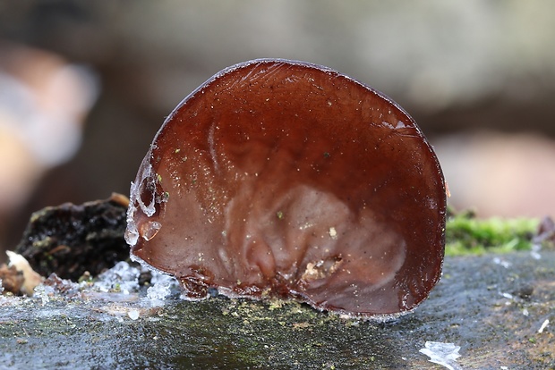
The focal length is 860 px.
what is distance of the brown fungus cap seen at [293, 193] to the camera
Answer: ~11.4 centimetres.
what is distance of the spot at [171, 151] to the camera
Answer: ~10.6 centimetres.
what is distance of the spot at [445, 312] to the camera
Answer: ~11.6 centimetres.
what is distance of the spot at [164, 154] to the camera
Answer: ~10.5 centimetres.
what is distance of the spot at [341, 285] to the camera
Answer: ~11.2 centimetres.
